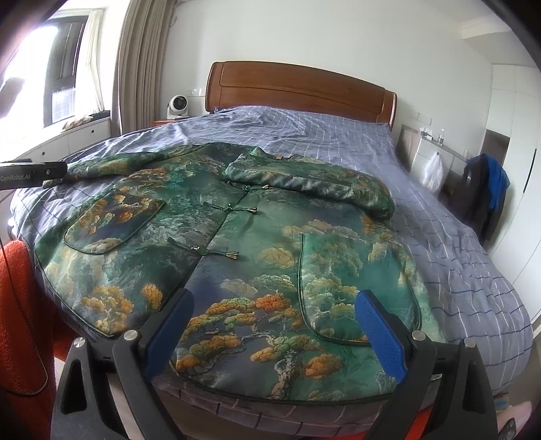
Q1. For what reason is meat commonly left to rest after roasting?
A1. Resting helps the meat retain its juices when it is carved.

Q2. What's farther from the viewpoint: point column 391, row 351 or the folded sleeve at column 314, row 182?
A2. The folded sleeve at column 314, row 182

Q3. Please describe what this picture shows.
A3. The picture shows a bedroom in which a large, dark green patterned garment is spread over a bed with a bluish-grey cover, with dark chair-like frames and blue pads in the foreground.

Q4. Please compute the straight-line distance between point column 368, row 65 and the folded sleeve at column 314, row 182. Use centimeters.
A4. ~213.1 cm

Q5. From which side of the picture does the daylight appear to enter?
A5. The daylight appears to enter from the left side.

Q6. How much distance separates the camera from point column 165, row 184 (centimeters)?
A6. ~34.3 cm

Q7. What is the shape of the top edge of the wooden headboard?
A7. The top edge of the headboard forms a gentle arch.

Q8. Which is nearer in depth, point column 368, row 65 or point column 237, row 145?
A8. Point column 237, row 145

